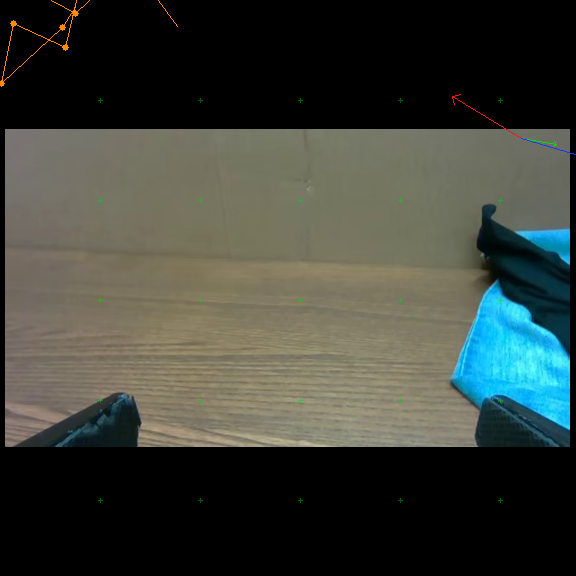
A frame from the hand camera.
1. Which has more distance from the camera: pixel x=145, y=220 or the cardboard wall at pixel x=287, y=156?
Pixel x=145, y=220 is further.
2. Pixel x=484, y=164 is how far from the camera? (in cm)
Around 50.5 cm.
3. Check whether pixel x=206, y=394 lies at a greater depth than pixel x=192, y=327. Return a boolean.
False
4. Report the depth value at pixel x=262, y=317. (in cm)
I'd say 48.2 cm.
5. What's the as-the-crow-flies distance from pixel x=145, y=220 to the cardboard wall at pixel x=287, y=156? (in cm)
Straight line: 29.2 cm.
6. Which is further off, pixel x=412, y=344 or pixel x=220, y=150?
Pixel x=220, y=150, I'd say.
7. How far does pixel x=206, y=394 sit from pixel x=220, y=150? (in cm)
roughly 39.0 cm
